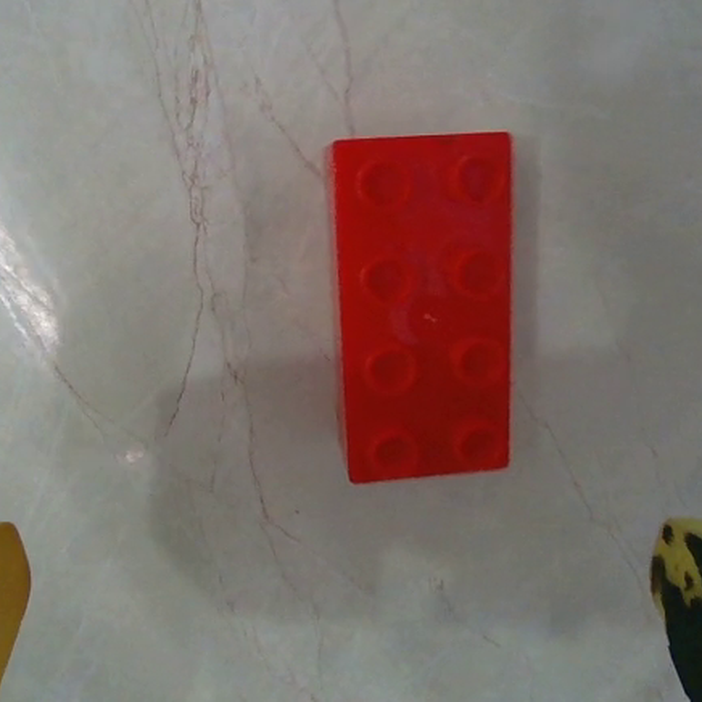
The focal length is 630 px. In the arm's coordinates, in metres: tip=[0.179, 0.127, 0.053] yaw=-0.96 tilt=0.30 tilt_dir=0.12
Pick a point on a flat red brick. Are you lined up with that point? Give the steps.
Flat red brick: pixel (424, 303)
Spot straight below the gripper: (308, 439)
Gap right in the picture ≈ 0.020 m
Gap up in the picture ≈ 0.031 m
Picture right, in the arm's axes = (cos(yaw), sin(yaw)) = (cos(-0.96), sin(-0.96)) = (0.574, -0.819)
Picture up, in the arm's axes = (-sin(yaw), cos(yaw)) = (0.819, 0.574)
Move = gap right × picture right + gap up × picture up = 0.020 × (0.574, -0.819) + 0.031 × (0.819, 0.574) = (0.037, 0.001) m
New position = tip + move = (0.179, 0.127) + (0.037, 0.001) = (0.216, 0.128) m
Length of the move = √(0.037² + 0.001²) = 0.037 m
Lined up (within 0.02 m)? 0.037 ≥ 0.02, so no
